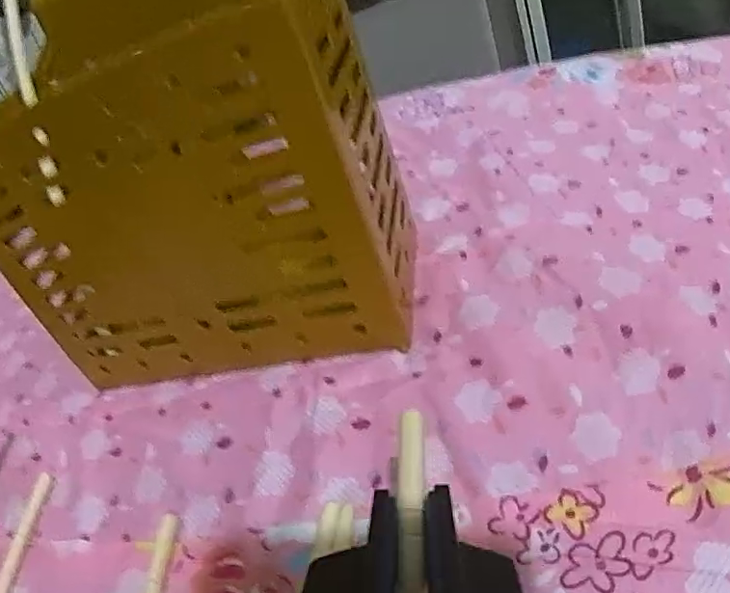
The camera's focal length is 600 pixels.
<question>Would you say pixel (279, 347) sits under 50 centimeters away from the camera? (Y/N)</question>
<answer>Y</answer>
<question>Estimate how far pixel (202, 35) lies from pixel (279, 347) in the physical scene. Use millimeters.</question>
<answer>117</answer>
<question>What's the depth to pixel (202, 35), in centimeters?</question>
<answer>14.3</answer>
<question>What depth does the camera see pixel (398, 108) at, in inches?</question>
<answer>14.0</answer>
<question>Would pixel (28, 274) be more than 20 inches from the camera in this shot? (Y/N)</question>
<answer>N</answer>
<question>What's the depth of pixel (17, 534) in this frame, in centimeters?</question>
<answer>19.9</answer>
